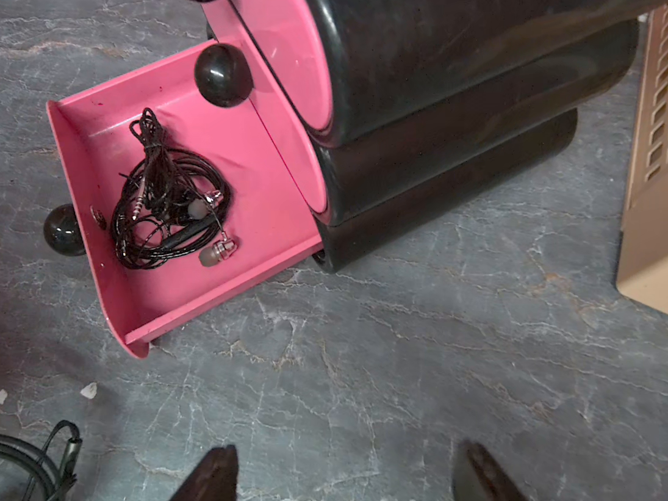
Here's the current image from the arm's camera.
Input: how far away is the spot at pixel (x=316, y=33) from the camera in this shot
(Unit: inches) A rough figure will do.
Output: 5 inches
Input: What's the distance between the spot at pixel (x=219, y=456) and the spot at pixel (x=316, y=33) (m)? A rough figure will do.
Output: 0.11 meters
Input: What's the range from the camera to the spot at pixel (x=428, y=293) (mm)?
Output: 275 millimeters
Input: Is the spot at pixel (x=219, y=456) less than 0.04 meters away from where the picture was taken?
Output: No
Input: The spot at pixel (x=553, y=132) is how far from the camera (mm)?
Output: 263 millimeters
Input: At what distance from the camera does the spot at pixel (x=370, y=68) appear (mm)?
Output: 124 millimeters
